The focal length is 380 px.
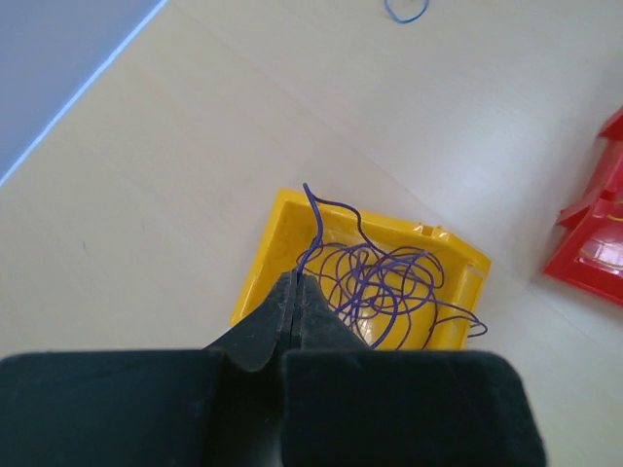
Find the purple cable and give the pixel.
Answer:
[380, 293]

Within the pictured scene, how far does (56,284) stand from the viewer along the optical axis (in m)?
0.43

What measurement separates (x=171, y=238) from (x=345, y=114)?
0.23 meters

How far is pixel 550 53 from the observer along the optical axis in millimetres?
358

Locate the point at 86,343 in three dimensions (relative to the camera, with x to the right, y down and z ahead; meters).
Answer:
(-0.249, 0.114, 0.411)

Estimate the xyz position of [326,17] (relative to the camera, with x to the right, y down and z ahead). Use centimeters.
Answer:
(1.4, -24.7, 42.1)

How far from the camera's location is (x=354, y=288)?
1.146 feet

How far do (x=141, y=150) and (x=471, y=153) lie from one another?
0.36m

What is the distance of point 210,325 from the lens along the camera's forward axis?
383 mm

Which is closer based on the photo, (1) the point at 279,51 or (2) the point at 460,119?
(2) the point at 460,119

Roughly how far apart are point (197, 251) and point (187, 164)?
0.329ft

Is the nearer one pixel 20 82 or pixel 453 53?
pixel 453 53

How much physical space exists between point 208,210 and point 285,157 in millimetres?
100

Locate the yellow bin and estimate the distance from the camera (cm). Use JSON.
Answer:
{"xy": [274, 244], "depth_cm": 31.6}

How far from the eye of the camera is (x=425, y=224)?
1.164 feet

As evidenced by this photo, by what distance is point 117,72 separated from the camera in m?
0.47

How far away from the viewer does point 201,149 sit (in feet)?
1.39

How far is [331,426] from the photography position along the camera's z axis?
0.099ft

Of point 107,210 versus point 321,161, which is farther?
point 107,210
